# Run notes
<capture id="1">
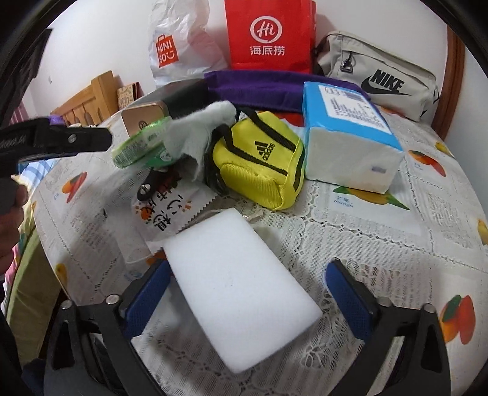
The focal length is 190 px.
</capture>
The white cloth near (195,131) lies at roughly 11.9 cm from the camera.
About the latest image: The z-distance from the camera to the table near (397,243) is 11.5 cm.
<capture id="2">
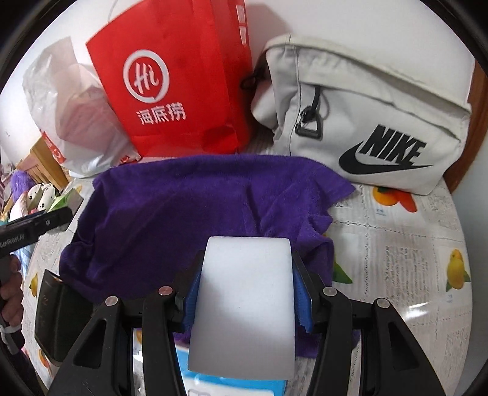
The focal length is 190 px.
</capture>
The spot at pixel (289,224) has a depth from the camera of 19.1 cm.
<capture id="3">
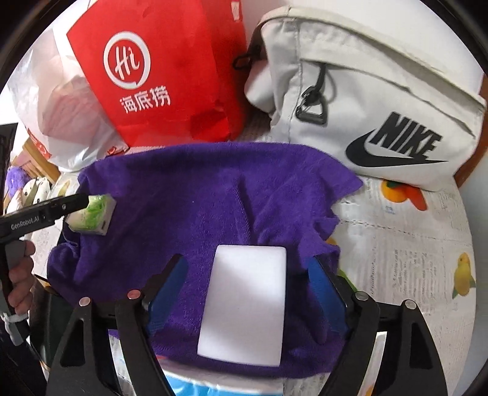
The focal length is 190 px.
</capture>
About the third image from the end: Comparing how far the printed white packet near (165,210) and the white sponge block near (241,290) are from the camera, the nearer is the white sponge block.
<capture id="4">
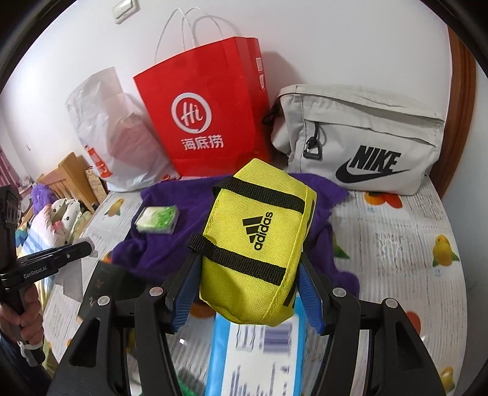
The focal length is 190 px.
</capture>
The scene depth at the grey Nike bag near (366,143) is 24.1 cm.
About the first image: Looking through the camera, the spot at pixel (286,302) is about 7.9 cm away.
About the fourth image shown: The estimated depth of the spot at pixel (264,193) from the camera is 12.5 cm.
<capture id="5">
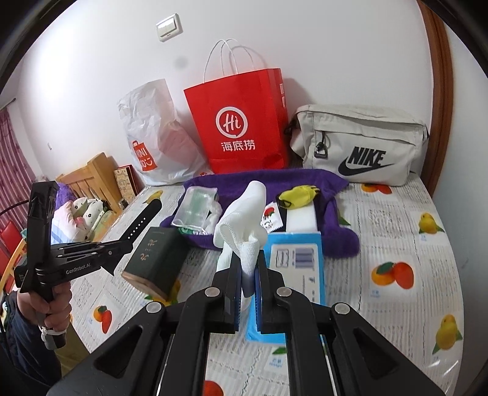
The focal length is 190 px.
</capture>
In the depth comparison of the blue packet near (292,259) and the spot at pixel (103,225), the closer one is the blue packet near (292,259).
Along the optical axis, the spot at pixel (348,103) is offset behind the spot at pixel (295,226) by 11.8 cm.
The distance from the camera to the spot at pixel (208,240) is 32.6 cm.
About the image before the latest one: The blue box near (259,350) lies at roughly 13.2 cm from the camera.
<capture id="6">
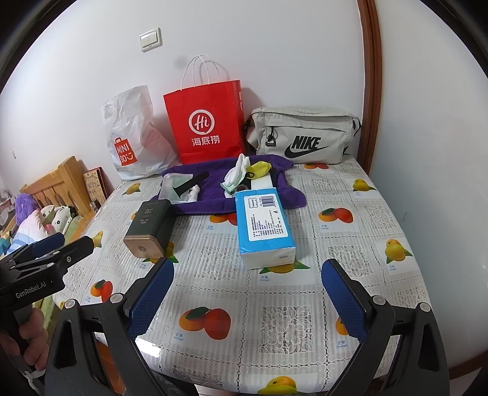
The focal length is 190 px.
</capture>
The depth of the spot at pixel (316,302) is 25.7 cm.
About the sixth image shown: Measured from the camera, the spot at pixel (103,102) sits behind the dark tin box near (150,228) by 22.3 cm.
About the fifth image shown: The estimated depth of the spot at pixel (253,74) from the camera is 33.3 cm.
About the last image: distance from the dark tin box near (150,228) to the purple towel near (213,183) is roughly 24.7 cm
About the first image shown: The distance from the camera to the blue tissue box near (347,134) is 12.0 cm.
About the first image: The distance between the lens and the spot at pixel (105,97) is 63.1 cm.
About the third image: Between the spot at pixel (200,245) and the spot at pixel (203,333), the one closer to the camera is the spot at pixel (203,333).
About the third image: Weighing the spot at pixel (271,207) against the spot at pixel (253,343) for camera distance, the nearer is the spot at pixel (253,343).
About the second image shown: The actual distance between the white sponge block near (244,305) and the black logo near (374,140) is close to 21.0 cm.
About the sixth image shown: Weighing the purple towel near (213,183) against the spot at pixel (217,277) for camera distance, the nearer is the spot at pixel (217,277).
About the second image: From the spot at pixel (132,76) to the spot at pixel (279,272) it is 29.5 cm.
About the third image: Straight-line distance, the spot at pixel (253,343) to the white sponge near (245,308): 2.4 cm.
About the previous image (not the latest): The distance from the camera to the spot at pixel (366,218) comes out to 32.3 cm.
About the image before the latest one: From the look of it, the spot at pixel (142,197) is 56.6 cm from the camera.
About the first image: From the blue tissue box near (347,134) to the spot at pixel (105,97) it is 108.2 cm.
